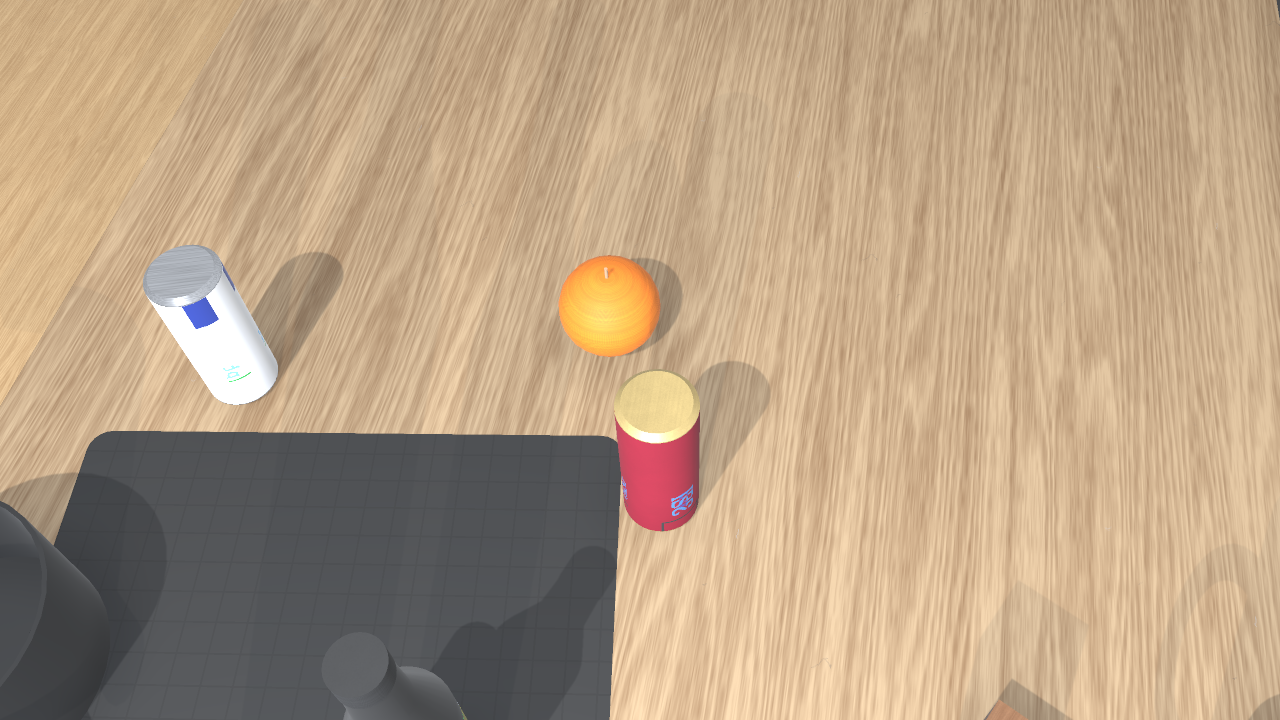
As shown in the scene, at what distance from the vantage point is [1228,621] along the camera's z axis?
73.6 centimetres

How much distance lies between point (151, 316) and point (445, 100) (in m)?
0.321

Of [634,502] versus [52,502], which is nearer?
[634,502]

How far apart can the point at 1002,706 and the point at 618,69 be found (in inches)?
25.71

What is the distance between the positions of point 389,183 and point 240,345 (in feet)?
0.768

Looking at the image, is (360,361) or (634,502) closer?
(634,502)

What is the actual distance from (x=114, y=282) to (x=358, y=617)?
1.247ft

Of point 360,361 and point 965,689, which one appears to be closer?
point 965,689

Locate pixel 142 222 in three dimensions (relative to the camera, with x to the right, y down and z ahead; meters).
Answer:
(-0.426, -0.118, 0.964)

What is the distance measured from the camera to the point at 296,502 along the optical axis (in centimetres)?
81.0

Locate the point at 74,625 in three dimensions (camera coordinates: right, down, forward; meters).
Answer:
(-0.356, 0.167, 0.708)

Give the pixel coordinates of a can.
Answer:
(211, 323)

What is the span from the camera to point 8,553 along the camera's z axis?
2.577ft

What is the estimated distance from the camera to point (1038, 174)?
0.957m

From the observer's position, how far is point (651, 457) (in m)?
0.693

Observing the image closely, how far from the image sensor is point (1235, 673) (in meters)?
0.717

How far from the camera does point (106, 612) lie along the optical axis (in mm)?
768

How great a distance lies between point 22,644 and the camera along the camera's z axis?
2.474 ft
